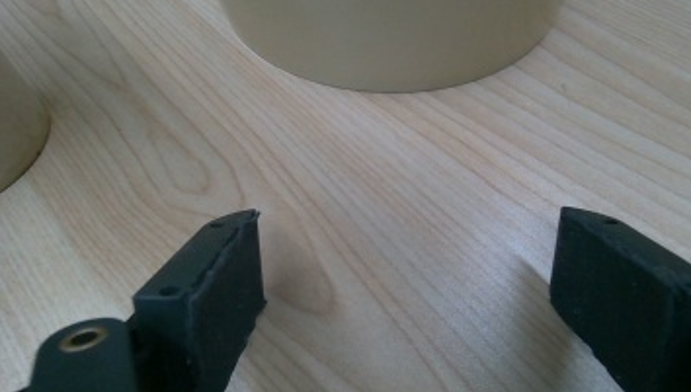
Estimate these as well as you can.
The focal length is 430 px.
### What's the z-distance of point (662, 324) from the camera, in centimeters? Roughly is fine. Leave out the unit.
6

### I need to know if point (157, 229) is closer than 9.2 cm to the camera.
nope

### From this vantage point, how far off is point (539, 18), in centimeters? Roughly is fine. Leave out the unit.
13

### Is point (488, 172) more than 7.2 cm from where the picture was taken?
yep

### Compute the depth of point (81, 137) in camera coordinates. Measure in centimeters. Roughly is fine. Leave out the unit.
13

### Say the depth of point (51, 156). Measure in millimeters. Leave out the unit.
131

